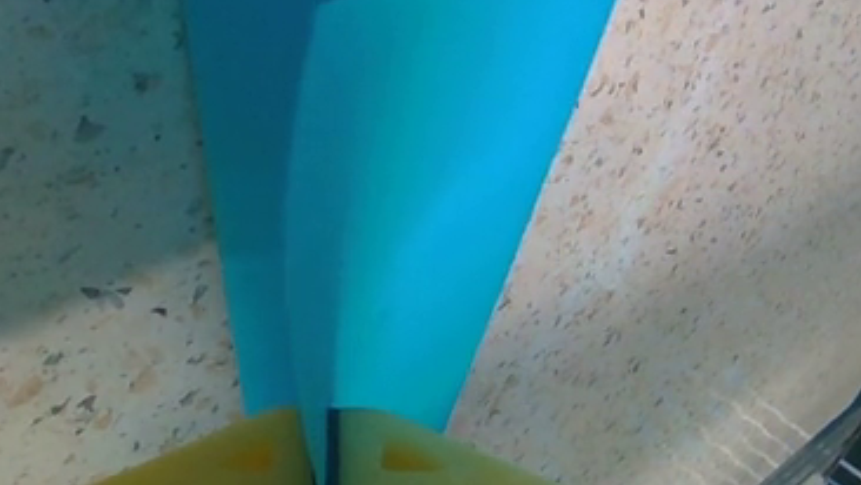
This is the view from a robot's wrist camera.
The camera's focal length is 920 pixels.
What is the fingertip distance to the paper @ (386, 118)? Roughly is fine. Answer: about 4 centimetres
